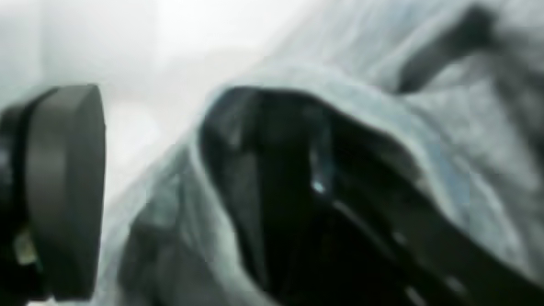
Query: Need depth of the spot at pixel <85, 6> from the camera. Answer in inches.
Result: 5.2
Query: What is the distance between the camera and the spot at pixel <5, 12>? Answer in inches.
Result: 5.3
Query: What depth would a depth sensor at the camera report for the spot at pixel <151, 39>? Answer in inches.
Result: 5.3
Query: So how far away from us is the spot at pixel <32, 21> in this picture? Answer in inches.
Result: 5.3
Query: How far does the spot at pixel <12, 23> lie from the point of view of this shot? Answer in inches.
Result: 5.3
